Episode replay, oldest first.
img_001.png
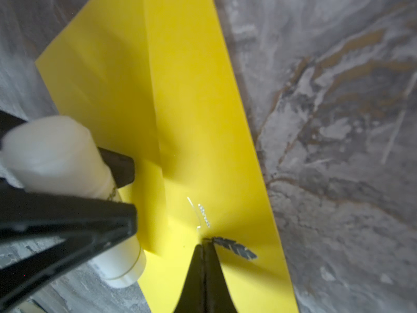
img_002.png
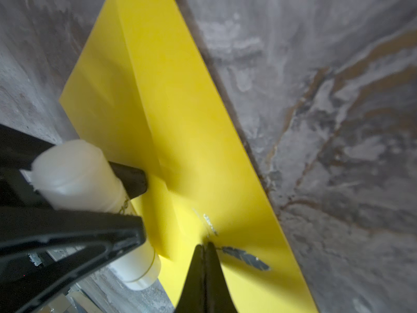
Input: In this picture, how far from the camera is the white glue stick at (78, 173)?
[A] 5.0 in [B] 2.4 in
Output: B
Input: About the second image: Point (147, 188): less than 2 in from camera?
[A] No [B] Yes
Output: A
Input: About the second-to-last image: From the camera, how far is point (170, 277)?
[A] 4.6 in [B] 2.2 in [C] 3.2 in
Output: A
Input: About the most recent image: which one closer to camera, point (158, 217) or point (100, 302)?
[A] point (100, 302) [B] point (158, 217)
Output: B
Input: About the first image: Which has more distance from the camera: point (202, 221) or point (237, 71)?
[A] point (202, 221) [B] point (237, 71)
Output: A
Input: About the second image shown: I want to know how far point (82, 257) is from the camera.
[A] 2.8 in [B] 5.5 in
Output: A
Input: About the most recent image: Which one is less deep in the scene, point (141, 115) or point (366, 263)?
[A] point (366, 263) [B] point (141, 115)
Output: A
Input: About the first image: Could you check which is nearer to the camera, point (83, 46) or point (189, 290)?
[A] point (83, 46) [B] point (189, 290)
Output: B
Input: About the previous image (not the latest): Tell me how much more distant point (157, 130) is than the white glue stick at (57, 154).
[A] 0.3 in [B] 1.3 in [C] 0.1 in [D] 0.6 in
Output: B
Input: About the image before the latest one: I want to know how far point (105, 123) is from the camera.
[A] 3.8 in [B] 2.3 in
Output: A
